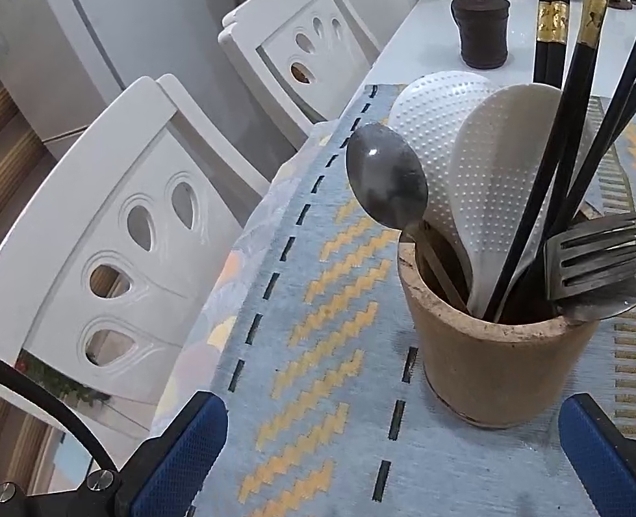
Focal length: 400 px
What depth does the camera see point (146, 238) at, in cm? 41.5 centimetres
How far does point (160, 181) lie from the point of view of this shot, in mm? 404 millimetres
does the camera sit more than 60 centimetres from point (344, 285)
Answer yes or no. no
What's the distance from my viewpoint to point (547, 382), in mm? 155 millimetres
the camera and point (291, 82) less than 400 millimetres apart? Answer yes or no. no
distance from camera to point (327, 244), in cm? 34.4 centimetres
